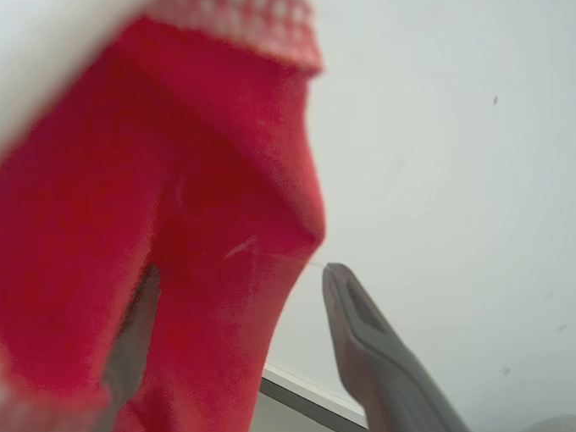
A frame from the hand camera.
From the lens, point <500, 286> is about 55.5 centimeters away.
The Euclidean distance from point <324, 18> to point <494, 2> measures 20.0 centimeters.
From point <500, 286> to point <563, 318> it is 8.2 centimeters.
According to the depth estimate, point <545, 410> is 55.8 centimeters from the camera.
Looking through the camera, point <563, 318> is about 52.9 centimeters away.
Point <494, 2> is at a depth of 49.6 centimeters.
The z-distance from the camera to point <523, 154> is 51.5 centimeters.
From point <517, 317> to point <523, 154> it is 20.8 centimeters.
